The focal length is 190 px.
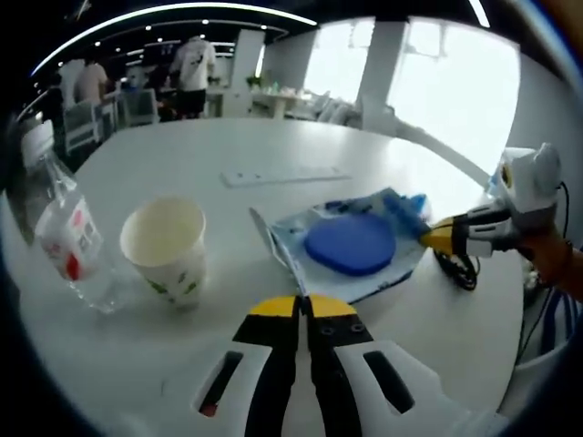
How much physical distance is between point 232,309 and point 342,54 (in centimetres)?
400.6

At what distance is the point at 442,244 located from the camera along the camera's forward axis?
0.17m

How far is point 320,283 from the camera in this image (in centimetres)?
14.4

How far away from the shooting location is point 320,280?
0.15m

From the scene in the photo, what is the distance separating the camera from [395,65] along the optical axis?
1844mm

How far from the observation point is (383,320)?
0.548 ft

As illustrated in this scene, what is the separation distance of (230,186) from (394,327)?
12.29 inches

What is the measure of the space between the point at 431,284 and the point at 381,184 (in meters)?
0.29

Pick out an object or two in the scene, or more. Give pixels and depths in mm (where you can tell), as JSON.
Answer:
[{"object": "plastic bag", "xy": [351, 250], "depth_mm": 168}, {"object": "paper cup", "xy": [168, 248]}, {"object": "water bottle", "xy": [64, 235]}]

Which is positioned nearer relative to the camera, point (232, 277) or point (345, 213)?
point (232, 277)

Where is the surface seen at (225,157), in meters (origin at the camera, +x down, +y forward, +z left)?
(-0.124, 0.398, 0.165)

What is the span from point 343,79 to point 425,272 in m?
3.60

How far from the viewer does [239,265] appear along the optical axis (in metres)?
0.19

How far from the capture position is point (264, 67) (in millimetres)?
4822

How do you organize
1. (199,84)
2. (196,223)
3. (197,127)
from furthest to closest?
(199,84) > (197,127) > (196,223)

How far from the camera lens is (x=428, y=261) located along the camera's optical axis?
0.25 m

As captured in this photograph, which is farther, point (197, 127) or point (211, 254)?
point (197, 127)

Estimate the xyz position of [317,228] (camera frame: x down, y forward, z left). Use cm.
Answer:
(1.5, 18.6, -1.7)
